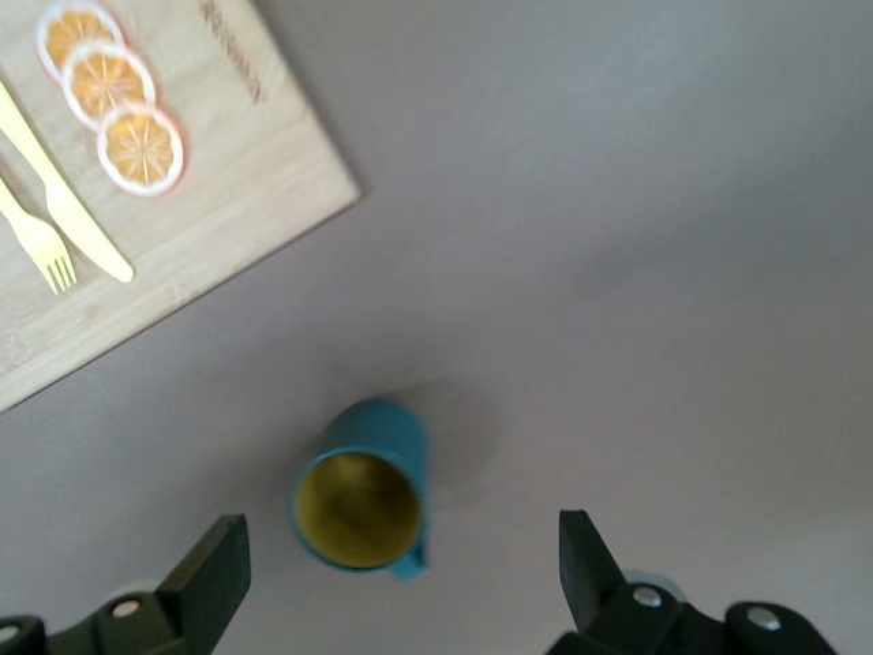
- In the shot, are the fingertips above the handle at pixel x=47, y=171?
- No
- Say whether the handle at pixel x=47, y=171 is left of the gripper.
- Yes
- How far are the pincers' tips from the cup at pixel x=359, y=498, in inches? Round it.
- Approximately 9 inches
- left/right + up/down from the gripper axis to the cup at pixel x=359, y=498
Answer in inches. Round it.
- 2 inches to the left / 4 inches down
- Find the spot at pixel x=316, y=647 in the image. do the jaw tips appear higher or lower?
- Higher
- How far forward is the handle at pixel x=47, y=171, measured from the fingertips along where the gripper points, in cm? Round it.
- Approximately 20 centimeters
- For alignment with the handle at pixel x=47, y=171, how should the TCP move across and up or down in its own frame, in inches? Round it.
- 10 inches to the left / 6 inches up
